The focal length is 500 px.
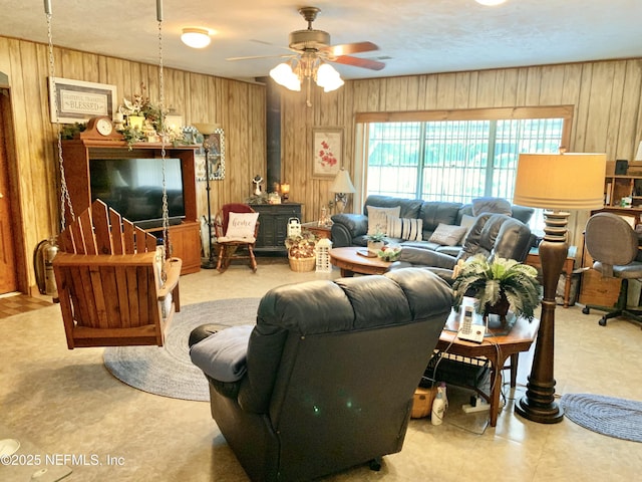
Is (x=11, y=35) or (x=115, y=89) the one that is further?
(x=115, y=89)

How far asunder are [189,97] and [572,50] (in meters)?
4.56

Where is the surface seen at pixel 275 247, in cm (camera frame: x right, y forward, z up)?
(-65, 713, -9)

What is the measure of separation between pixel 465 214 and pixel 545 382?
337 centimetres

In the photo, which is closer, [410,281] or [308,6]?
[410,281]

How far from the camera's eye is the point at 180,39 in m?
4.69

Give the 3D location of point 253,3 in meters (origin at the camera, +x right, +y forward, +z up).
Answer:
(-0.48, 3.51, 1.66)

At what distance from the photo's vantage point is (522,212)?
18.8 feet

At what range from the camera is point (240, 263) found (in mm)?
6832

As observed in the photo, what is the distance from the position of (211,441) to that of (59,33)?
3.89 meters

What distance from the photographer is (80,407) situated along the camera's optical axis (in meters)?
3.02

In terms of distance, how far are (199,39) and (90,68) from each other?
1.92m

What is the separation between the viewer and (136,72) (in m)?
5.92

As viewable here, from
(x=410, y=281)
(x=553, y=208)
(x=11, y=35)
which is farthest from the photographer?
(x=11, y=35)

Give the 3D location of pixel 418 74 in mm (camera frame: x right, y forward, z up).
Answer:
(1288, 6594, 2187)

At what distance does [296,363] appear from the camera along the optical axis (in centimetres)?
184

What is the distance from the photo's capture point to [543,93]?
5789 mm

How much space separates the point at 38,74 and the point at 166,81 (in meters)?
1.63

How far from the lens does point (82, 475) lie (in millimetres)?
2391

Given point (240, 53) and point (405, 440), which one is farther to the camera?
point (240, 53)

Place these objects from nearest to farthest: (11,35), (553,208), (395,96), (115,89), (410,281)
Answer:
(410,281)
(553,208)
(11,35)
(115,89)
(395,96)

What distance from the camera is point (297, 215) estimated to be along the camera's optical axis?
7188mm

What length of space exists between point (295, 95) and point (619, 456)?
6343mm
